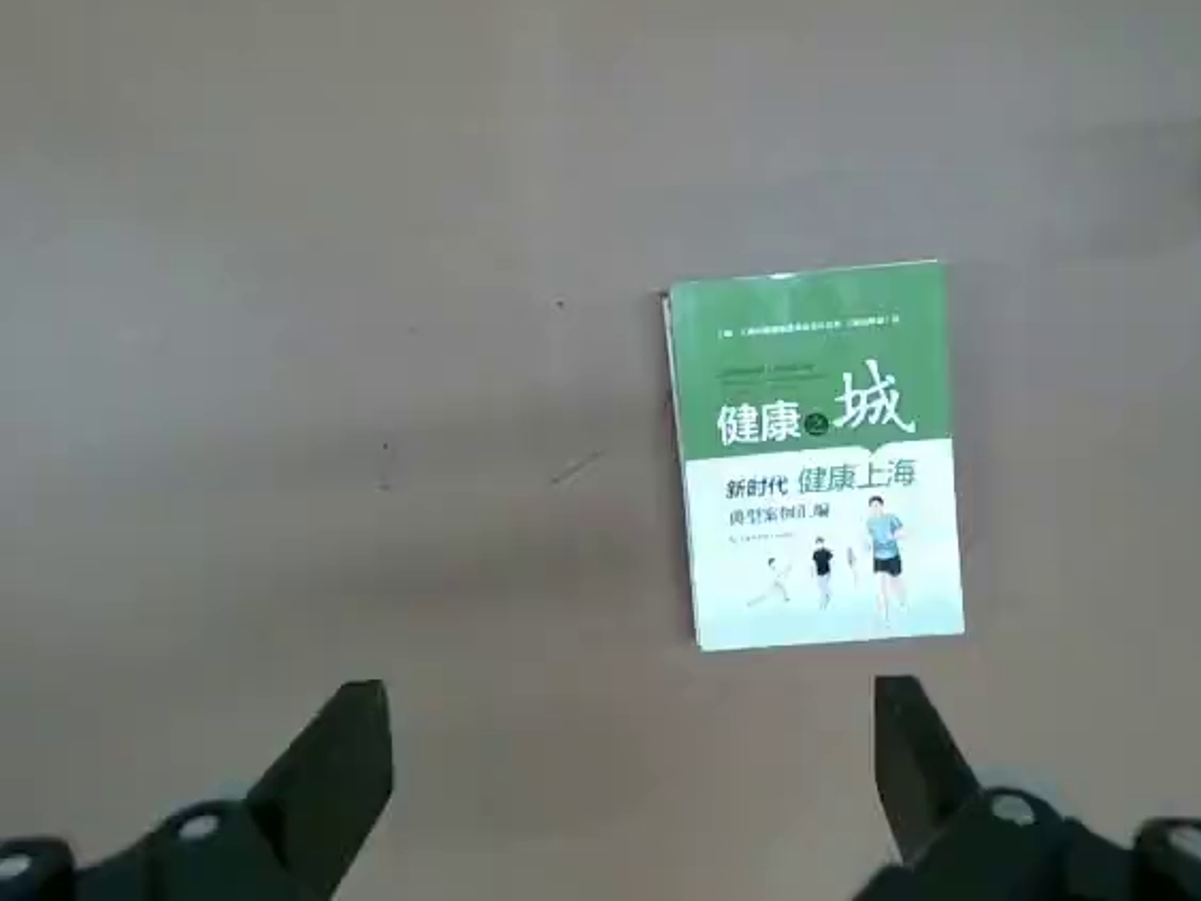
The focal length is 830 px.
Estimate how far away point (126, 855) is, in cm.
9.4
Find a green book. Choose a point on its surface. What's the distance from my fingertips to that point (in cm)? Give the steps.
Where the fingertips would meet: at (638, 682), depth ≈ 15.6 cm
Green book: at (814, 461), depth ≈ 52.7 cm
Ahead = object depth − fingertip depth = 52.7 − 15.6 = 37.1 cm
Right of the fingertips ≈ 9.2 cm
Down from the fingertips ≈ -1.1 cm
Distance = √(ahead² + right² + down²) = √(37.1² + 9.2² + (-1.1)²) = 38.2 cm
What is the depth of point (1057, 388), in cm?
56.6
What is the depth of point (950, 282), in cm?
56.0
